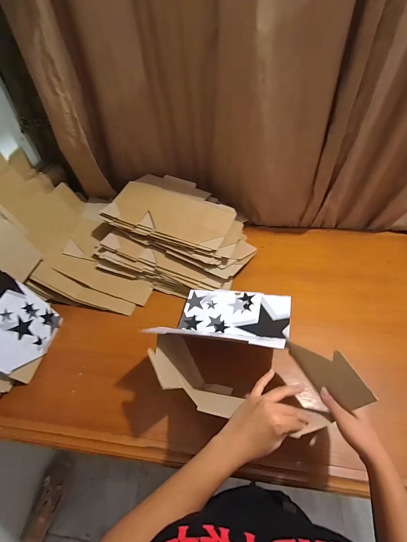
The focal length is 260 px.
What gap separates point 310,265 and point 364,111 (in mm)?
445

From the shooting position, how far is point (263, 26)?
0.545m

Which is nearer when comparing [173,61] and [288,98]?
[288,98]

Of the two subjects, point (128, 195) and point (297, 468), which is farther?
point (128, 195)

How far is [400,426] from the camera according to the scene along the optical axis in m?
0.605

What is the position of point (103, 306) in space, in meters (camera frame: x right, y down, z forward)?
(-0.297, 0.106, 0.768)

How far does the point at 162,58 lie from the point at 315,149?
1.628 feet

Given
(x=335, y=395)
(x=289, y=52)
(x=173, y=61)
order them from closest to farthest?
(x=335, y=395)
(x=289, y=52)
(x=173, y=61)

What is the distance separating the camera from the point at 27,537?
0.932 m

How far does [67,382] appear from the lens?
2.085 ft

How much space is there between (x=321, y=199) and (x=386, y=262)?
0.297 m

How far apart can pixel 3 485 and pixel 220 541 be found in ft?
3.723

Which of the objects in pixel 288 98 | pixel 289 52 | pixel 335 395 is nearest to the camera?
pixel 335 395

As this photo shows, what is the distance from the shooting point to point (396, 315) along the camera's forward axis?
0.725 metres

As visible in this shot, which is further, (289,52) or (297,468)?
(289,52)

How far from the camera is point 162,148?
939mm

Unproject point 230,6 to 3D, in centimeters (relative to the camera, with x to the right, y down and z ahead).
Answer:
(5.6, -56.2, 55.1)

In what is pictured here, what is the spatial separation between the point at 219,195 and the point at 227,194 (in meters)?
0.050

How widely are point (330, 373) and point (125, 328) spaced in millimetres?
519

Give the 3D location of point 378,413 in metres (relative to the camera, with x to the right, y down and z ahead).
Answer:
(0.426, 0.347, 0.630)

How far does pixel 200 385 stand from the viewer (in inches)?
23.51

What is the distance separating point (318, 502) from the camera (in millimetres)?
540

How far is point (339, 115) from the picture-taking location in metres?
0.658
